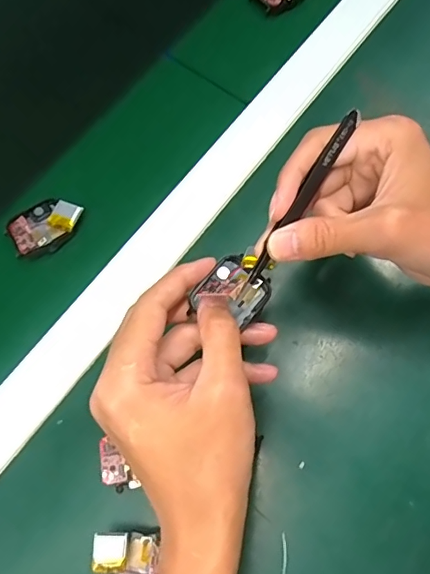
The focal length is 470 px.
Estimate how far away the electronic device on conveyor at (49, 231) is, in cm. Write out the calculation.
Edge pixels: (14, 245), (84, 208)
Actual span across the line of sight: about 5.9 cm
Span in pixels = sqrt((84 - 14)^2 + (245 - 208)^2) = 79 px
Distance = focal length * actual span / span in pixels = 470 * 5.9 / 79 = 35.1 cm
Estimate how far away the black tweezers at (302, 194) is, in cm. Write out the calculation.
Edge pixels: (357, 110), (236, 299)
Actual span across the line of sight: about 12.1 cm
Span in pixels = sqrt((357 - 236)^2 + (299 - 110)^2) = 224 px
Distance = focal length * actual span / span in pixels = 470 * 12.1 / 224 = 25.4 cm
